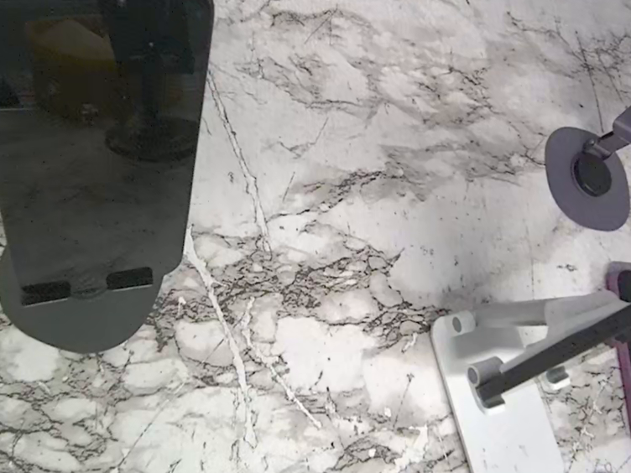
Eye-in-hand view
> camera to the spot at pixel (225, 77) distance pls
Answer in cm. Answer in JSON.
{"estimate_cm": 36.8}
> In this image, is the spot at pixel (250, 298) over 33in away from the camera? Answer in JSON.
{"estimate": false}
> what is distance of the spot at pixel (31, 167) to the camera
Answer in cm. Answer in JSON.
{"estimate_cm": 19.2}
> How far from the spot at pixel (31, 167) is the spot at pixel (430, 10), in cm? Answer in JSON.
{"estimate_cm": 35.4}
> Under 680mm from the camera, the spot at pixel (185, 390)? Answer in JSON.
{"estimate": true}
